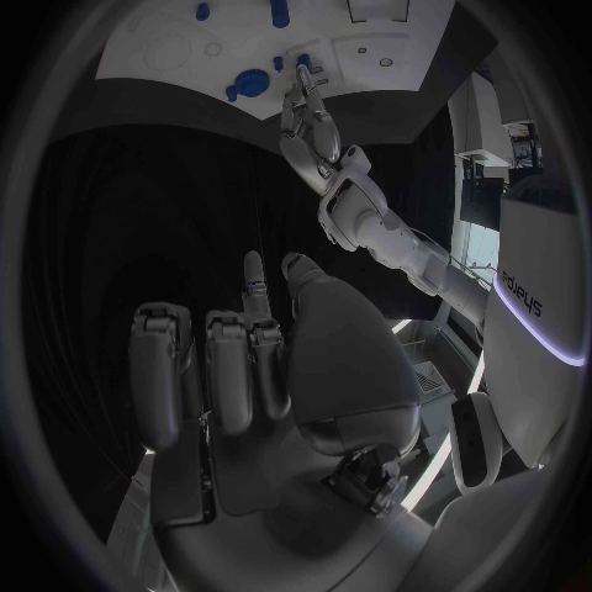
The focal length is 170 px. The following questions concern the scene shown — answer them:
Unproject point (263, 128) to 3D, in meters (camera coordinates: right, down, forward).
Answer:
(-0.085, -0.402, 0.400)

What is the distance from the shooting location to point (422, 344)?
2606mm

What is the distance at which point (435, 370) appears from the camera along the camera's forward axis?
2.178m

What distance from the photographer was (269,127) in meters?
0.401

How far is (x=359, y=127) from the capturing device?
42.3cm

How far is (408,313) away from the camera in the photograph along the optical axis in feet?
4.360

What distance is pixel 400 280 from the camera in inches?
46.93

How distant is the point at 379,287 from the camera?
1238 millimetres

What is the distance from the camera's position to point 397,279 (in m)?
1.193

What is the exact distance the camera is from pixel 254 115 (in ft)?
1.029
